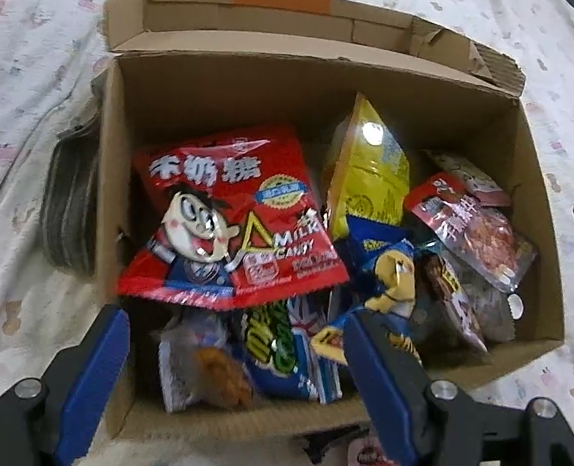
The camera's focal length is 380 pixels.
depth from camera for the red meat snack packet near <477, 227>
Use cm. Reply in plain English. The z-distance from the camera to the red meat snack packet near <477, 227> is 22.9 centimeters.
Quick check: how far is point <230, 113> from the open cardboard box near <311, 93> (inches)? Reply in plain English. Measured point to point, point <230, 113> and the open cardboard box near <311, 93> are 2.1 inches apart.
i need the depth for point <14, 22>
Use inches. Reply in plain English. In camera coordinates, point <14, 22> has a depth of 9.9 inches.
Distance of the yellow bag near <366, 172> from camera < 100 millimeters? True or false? false
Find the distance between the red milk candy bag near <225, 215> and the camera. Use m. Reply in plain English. The distance from the camera to the red milk candy bag near <225, 215> is 0.199 meters.
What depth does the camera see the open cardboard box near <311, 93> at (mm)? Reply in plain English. From the lens, the open cardboard box near <311, 93> is about 216 millimeters away.
